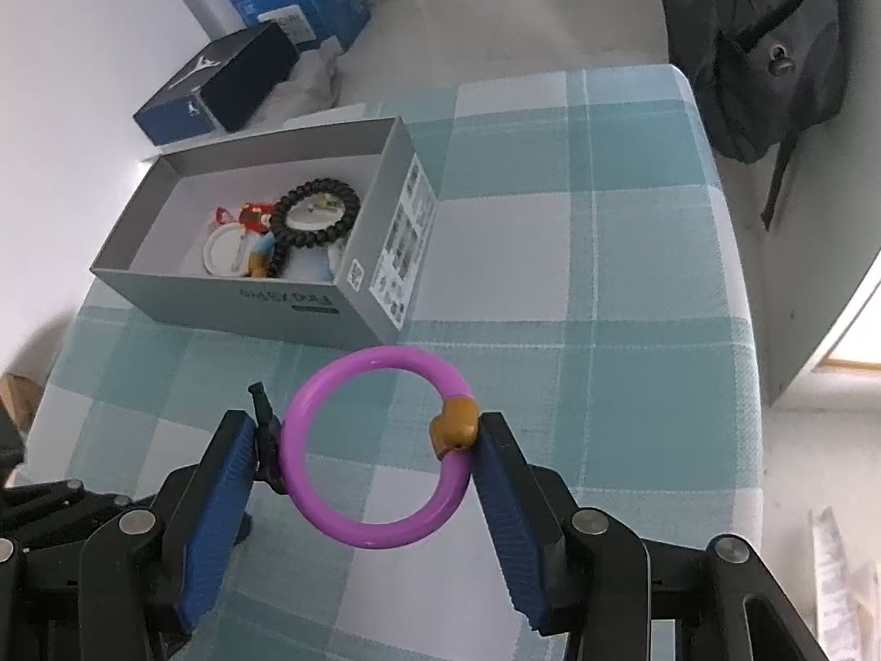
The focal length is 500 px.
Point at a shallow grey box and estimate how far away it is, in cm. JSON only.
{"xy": [151, 258], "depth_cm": 31.5}
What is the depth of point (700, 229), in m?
0.197
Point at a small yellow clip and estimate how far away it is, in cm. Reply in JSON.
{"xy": [455, 427], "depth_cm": 11.0}
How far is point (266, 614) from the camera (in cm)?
18.6
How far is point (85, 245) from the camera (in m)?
1.008
